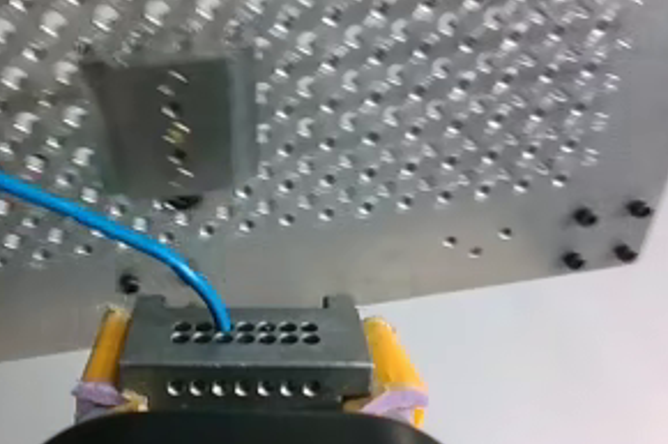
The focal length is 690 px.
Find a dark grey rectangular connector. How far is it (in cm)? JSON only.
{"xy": [176, 104], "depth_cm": 17.2}
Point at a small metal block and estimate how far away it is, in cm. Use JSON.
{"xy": [291, 360], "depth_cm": 11.2}
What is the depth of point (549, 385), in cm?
45.2
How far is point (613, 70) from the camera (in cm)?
31.9
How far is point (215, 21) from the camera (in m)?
0.278
